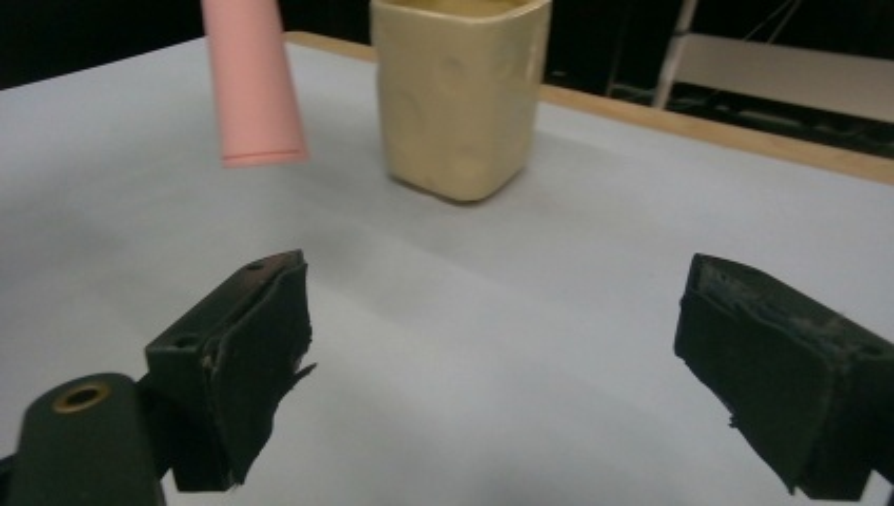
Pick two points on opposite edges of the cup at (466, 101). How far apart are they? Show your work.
True size ≈ 9.6 cm
Edges: (378, 101), (536, 101)
Size in the image = 536 − 378 = 158 px
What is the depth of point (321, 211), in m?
0.287
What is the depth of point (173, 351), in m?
0.061
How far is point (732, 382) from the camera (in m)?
0.079
